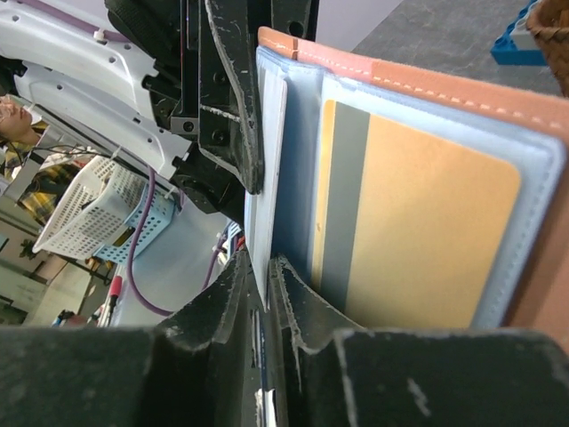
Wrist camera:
[INFO] lens-to-spot at pixel <39, 101> distance: 41.3 centimetres
[INFO] the spot at pixel <51, 338> observed depth: 3.2 centimetres
[INFO] the spot at pixel <424, 57> observed depth: 47.8 centimetres
[INFO] estimated depth of the spot at pixel <303, 52>: 12.1 centimetres
[INFO] the spot at pixel <424, 57>–the spot at pixel <108, 132> distance: 39.1 centimetres
[INFO] point-to-point distance the spot at pixel <303, 52>–the spot at pixel <163, 382>: 10.9 centimetres
[INFO] distance camera to the spot at pixel <89, 209>: 76.5 centimetres
[INFO] the spot at pixel <108, 132> z distance from camera: 43.7 centimetres
